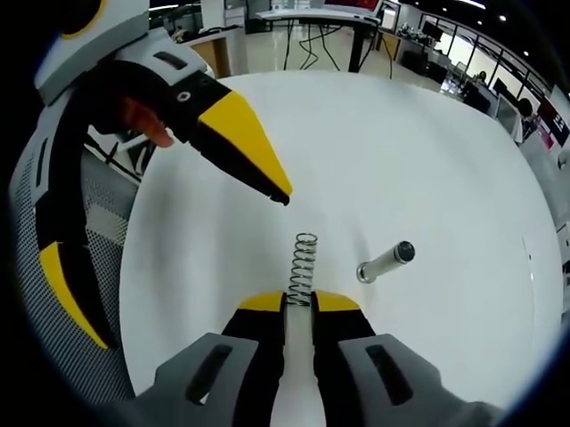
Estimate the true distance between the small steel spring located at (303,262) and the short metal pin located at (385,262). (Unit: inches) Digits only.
2.4
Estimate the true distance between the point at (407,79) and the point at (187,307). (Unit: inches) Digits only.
171.7
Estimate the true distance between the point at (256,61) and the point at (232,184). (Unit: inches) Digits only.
112.8
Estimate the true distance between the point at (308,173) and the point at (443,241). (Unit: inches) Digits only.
6.0
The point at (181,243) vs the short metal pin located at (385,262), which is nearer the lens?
short metal pin located at (385,262)
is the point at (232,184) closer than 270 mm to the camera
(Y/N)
Y
